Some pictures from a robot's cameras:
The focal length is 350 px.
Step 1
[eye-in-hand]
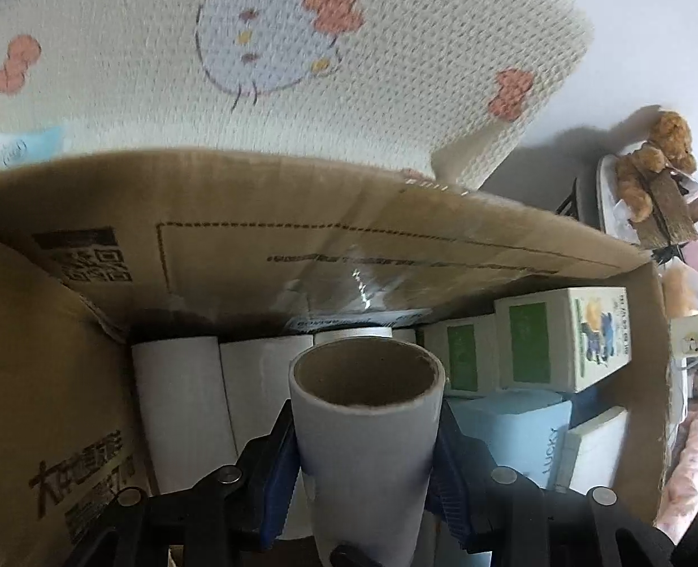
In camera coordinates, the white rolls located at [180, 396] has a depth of 13 cm.
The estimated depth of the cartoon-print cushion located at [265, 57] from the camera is 21 cm.
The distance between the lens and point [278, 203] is 7 cm.
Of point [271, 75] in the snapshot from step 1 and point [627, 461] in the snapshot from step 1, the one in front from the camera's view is point [627, 461] in the snapshot from step 1.
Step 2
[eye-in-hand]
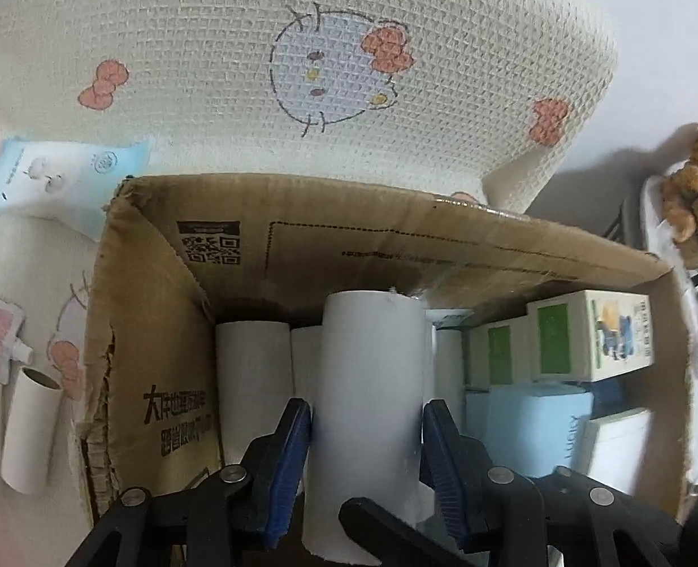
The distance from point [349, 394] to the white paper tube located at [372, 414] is 1 cm.
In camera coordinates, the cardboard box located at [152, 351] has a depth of 10 cm.
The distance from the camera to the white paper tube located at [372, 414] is 10 cm.
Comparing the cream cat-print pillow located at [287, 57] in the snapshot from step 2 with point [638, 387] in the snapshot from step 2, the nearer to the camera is point [638, 387] in the snapshot from step 2.
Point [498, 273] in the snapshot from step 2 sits 16 cm from the camera.
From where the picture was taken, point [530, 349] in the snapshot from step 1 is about 16 cm away.
